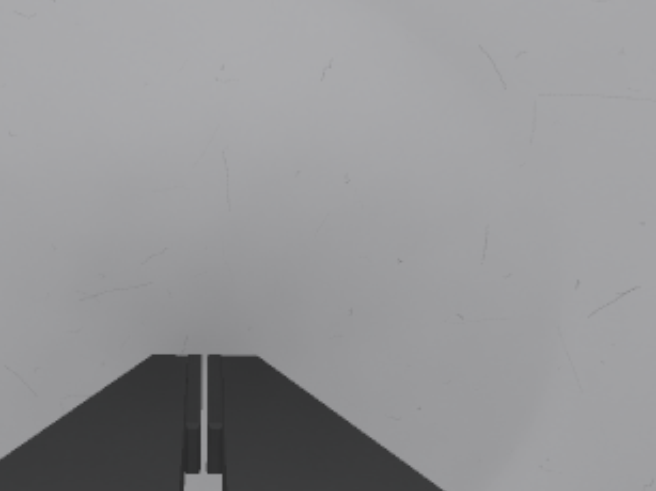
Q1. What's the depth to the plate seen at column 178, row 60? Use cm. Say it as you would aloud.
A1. Nine centimetres.

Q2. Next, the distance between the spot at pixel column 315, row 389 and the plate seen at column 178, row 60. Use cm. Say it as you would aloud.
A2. Six centimetres.

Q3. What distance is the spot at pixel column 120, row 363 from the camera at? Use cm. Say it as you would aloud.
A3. Eleven centimetres.

